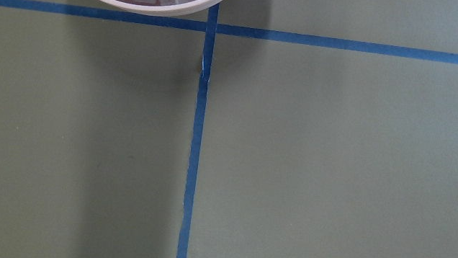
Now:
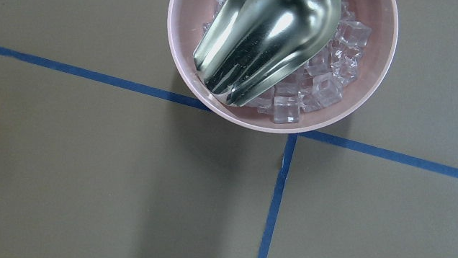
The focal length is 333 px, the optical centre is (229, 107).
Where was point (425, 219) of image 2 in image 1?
[357, 101]
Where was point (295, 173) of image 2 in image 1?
[217, 74]
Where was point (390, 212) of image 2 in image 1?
[321, 100]
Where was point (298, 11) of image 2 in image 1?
out of view
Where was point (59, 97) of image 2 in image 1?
out of view
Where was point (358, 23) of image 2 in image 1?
out of view
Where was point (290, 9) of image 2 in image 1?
out of view
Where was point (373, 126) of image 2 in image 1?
[295, 12]
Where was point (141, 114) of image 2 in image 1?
[37, 34]
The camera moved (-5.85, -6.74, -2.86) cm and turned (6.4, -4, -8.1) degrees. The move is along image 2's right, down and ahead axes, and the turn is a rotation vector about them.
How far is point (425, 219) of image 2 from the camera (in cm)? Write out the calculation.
In image 1: (357, 101)
Lens distortion: small
Corrected for the turn = (357, 101) rotated by (-6.4, 4, 8.1) degrees = (382, 159)
Shift in y = 159 − 219 = -60 px
Pixels from centre = 159 − 107 = 52 px
Depth = (focal length × move down − pixels from centre × move ahead) / shift = (333 × (-6.74) − 52 × (-2.86)) / (-60) = (-2244.42 − (-148.72)) / (-60) = -2095.7 / (-60) = 34.9 cm
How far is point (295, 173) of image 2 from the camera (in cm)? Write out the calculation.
In image 1: (217, 74)
Lens distortion: small
Corrected for the turn = (217, 74) rotated by (-6.4, 4, 8.1) degrees = (242, 111)
Shift in y = 111 − 173 = -62 px
Pixels from centre = 111 − 107 = 4 px
Depth = (focal length × move down − pixels from centre × move ahead) / shift = (333 × (-6.74) − 4 × (-2.86)) / (-62) = (-2244.42 − (-11.44)) / (-62) = -2232.98 / (-62) = 36.0 cm
